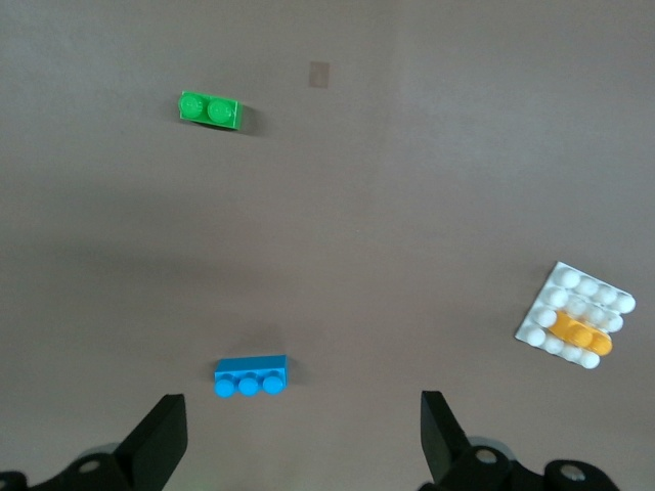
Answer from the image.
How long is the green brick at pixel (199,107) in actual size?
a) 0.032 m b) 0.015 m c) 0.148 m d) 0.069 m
d)
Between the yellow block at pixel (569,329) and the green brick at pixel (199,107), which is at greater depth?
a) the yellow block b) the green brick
a)
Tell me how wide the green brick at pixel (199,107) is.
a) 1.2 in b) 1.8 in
a)
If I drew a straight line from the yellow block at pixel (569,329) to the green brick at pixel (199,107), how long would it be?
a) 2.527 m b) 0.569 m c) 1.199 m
b)
